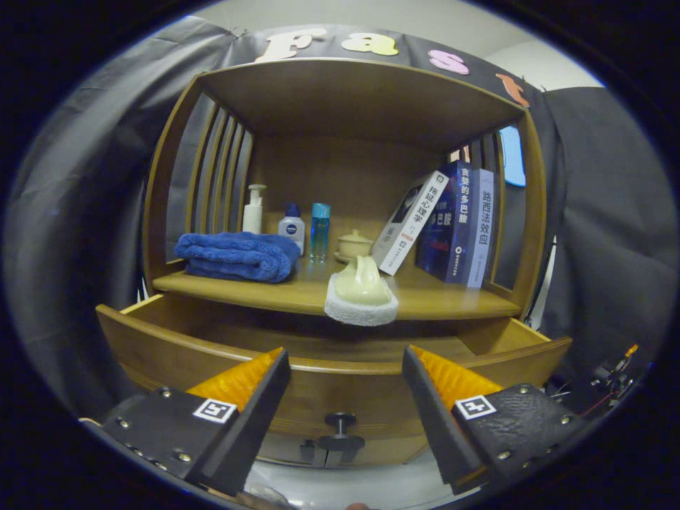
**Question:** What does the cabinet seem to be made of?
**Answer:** Wood

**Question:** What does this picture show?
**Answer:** It shows a gripper's view of a wooden cabinet with an open drawer and a shelf of toiletries, a towel and books.

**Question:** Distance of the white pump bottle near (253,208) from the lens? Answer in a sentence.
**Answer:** The white pump bottle near (253,208) lies at roughly 478 mm from the camera.

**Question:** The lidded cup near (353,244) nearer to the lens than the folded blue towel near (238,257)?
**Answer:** Nope

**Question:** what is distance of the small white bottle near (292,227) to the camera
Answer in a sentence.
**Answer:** Relative to the camera, the small white bottle near (292,227) sits at a depth of 493 mm.

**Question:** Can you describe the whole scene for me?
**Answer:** A wooden cabinet with an open drawer stands in front of dark fabric, and its shelf holds a folded blue towel, several bottles, a small lidded pot, a pale-handled brush and some books. Colorful letters are fixed above the cabinet. Two black and orange gripper jaws reach in from the bottom of the view.

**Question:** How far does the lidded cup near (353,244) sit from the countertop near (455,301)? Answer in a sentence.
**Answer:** distance from the countertop near (455,301) to the lidded cup near (353,244) is roughly 242 mm

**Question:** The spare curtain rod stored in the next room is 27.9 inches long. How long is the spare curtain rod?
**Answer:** 27.9 inches

